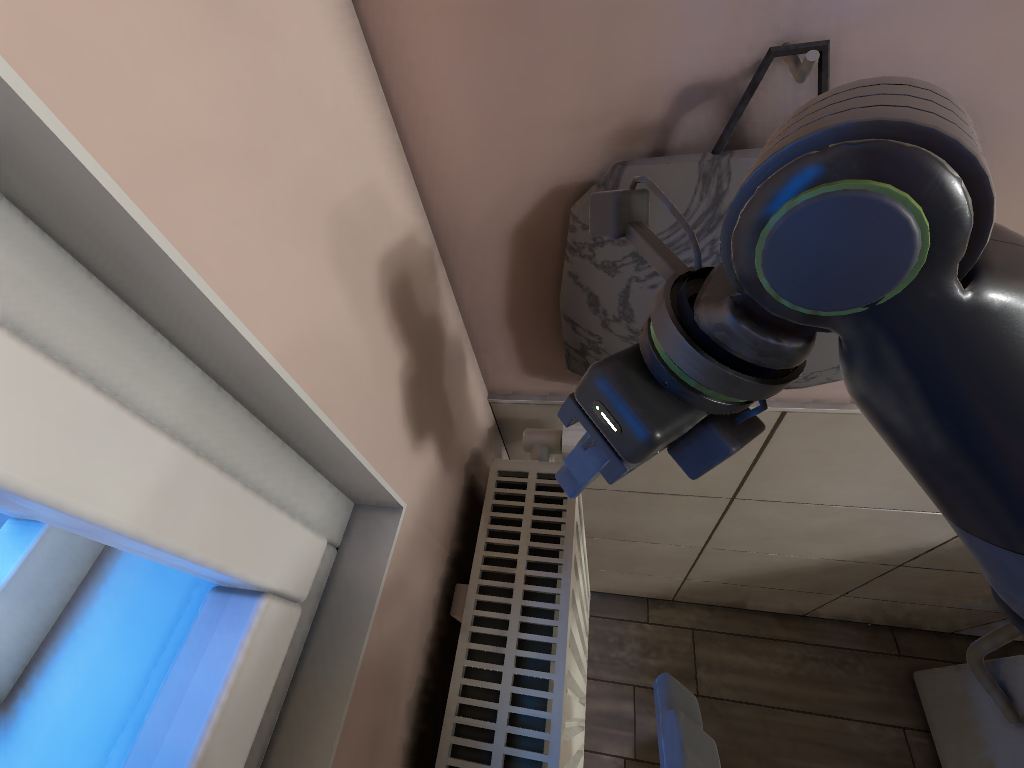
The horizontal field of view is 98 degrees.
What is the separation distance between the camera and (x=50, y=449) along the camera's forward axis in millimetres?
142

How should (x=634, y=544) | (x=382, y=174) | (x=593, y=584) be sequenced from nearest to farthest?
(x=382, y=174) → (x=634, y=544) → (x=593, y=584)

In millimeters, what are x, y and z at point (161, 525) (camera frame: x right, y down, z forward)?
(-139, 56, 179)

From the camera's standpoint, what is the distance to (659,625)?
125.4 cm

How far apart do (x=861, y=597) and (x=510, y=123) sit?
1.24 meters

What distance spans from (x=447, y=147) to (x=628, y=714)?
4.441 feet

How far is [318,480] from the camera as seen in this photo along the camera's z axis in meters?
0.30

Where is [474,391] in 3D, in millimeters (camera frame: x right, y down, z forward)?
(-43, 9, 509)

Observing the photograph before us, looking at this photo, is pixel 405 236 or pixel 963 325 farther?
pixel 405 236

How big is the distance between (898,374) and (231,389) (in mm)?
277

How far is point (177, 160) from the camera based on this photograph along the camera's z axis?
0.16 metres

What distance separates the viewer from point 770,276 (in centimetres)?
14.4

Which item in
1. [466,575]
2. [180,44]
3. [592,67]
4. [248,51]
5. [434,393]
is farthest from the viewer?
[466,575]

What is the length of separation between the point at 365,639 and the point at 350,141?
0.30m

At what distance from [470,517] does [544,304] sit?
25.1 centimetres

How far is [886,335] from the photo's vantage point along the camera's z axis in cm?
14.0

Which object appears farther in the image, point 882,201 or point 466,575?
point 466,575

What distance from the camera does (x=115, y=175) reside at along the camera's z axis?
0.450 ft

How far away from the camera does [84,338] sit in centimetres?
16.5

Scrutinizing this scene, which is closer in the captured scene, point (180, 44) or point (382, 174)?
point (180, 44)

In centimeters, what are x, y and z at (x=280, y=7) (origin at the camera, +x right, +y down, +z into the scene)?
(-10.5, -17.0, 20.3)

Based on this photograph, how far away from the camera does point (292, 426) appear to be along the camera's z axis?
249 millimetres

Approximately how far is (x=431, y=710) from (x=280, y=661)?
0.22 metres
